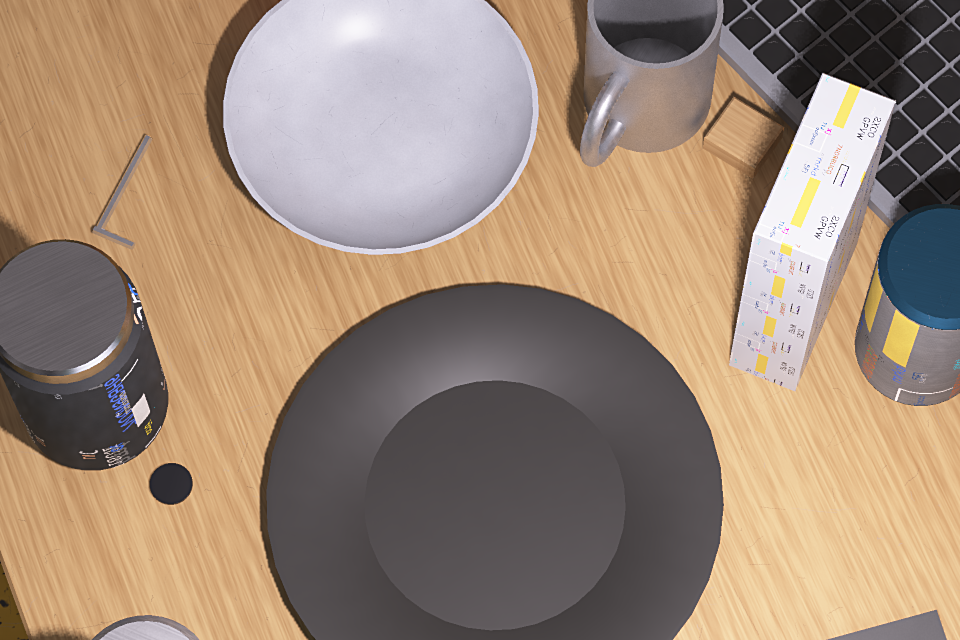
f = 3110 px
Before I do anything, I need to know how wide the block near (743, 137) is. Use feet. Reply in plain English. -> The width across the block near (743, 137) works out to 0.1 ft.
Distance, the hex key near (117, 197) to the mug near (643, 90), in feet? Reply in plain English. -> Between the hex key near (117, 197) and the mug near (643, 90), the distance is 0.9 ft.
